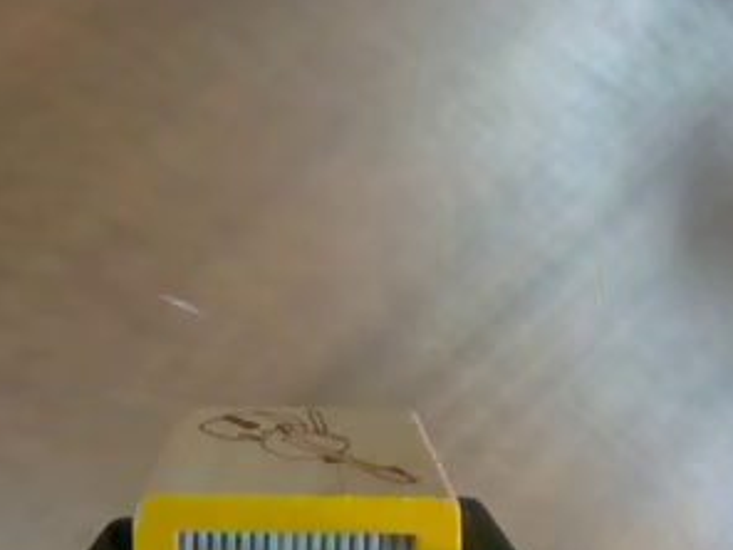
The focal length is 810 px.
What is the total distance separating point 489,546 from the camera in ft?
0.27

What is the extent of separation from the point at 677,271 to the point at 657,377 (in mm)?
29

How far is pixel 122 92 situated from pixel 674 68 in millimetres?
129

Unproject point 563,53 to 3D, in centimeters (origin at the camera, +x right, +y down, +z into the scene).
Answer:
(4.3, -4.9, 18.4)

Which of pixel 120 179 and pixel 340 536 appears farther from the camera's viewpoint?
pixel 120 179

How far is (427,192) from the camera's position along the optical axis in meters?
0.18

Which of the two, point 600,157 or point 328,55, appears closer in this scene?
point 328,55

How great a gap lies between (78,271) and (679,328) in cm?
15.5

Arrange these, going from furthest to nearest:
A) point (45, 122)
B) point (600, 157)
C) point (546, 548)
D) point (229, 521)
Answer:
1. point (546, 548)
2. point (600, 157)
3. point (45, 122)
4. point (229, 521)

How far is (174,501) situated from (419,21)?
0.12m

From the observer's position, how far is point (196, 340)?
0.17 metres

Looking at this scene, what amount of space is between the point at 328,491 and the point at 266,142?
0.10 meters

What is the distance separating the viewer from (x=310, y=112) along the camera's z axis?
0.534 feet

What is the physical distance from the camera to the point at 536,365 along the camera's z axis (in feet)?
0.67

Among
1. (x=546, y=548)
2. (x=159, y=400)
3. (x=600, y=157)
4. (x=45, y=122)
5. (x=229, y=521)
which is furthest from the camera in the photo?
(x=546, y=548)

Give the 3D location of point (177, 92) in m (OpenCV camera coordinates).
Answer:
(-0.036, -0.035, 0.150)

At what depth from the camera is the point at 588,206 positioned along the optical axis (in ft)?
0.65

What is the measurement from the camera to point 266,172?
6.37 inches

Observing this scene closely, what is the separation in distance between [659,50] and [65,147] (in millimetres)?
136

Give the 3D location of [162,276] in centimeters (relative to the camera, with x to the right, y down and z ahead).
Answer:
(-4.1, 0.0, 15.8)

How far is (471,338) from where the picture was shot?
0.637ft

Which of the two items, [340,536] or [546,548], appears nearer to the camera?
[340,536]

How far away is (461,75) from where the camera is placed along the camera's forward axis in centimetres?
17.5
